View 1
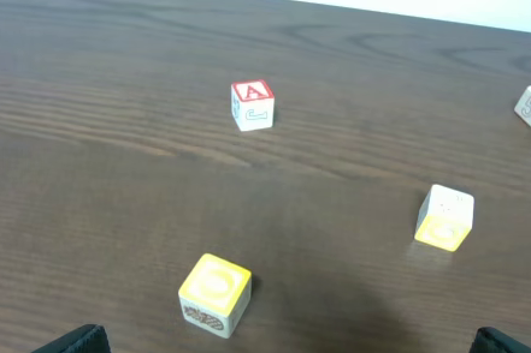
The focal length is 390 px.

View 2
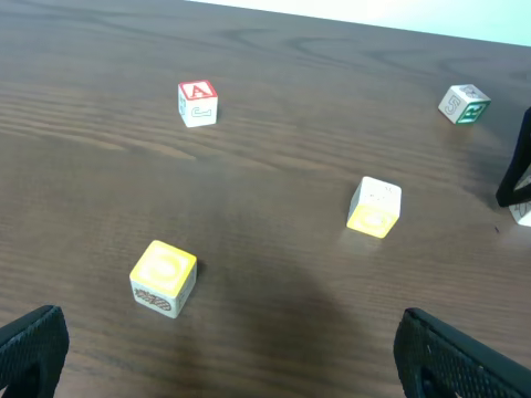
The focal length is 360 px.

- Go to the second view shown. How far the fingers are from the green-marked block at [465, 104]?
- Looks like 39.0 cm.
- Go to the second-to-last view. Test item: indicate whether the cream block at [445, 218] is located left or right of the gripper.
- Right, I think.
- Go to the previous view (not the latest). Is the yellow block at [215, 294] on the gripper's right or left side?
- Left.
